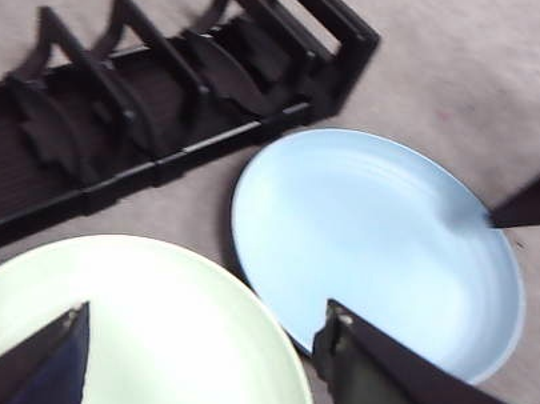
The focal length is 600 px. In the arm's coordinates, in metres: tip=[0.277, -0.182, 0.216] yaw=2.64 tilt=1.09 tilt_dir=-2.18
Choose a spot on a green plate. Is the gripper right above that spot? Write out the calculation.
Green plate: at (172, 371)
Going straight down, the gripper lands: below the image
Gap right in the image: about 0.022 m
Gap up in the image: about 0.082 m
Image right, in the arm's axes = (cos(yaw), sin(yaw)) = (cos(2.64), sin(2.64)) = (-0.877, 0.481)
Image up, in the arm's axes = (-sin(yaw), cos(yaw)) = (-0.481, -0.877)
Move = gap right * image right + gap up * image up = 0.022 * (-0.877, 0.481) + 0.082 * (-0.481, -0.877) = (-0.059, -0.061) m
Goal = tip + move = (0.277, -0.182) + (-0.059, -0.061) = (0.218, -0.243) m
Length of the move = sqrt((-0.059)^2 + (-0.061)^2) = 0.085 m
Lined up (within 0.02 m)? 0.085 >= 0.02, so no
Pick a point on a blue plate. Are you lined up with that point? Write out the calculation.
Blue plate: at (378, 246)
Going straight down, the gripper lands: below the image
Gap right in the image: about 0.164 m
Gap up in the image: about 0.188 m
Image right, in the arm's axes = (cos(yaw), sin(yaw)) = (cos(2.64), sin(2.64)) = (-0.877, 0.481)
Image up, in the arm's axes = (-sin(yaw), cos(yaw)) = (-0.481, -0.877)
Move = gap right * image right + gap up * image up = 0.164 * (-0.877, 0.481) + 0.188 * (-0.481, -0.877) = (-0.234, -0.086) m
Goal = tip + move = (0.277, -0.182) + (-0.234, -0.086) = (0.043, -0.268) m
Length of the move = sqrt((-0.234)^2 + (-0.086)^2) = 0.249 m
Lined up (within 0.02 m)? 0.249 >= 0.02, so no
